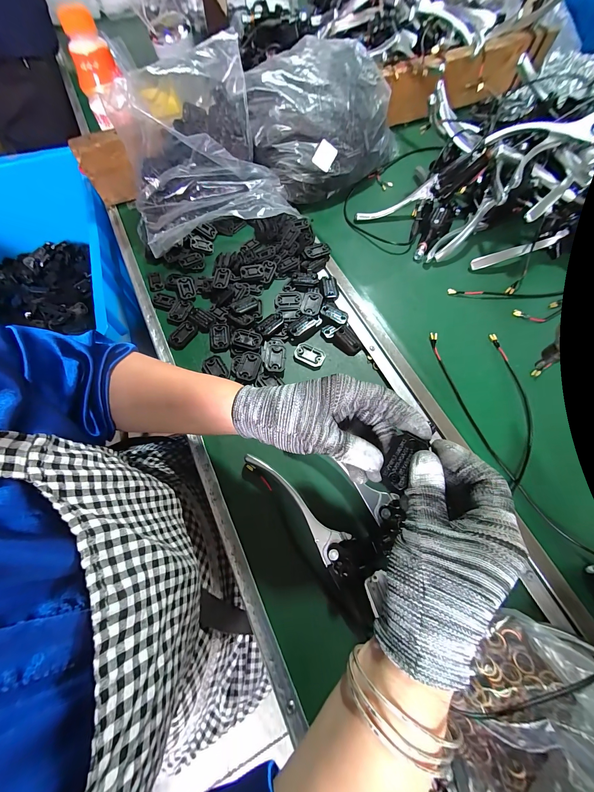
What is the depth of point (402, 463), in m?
0.218
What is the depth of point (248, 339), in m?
0.388
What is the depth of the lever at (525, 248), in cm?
44.4
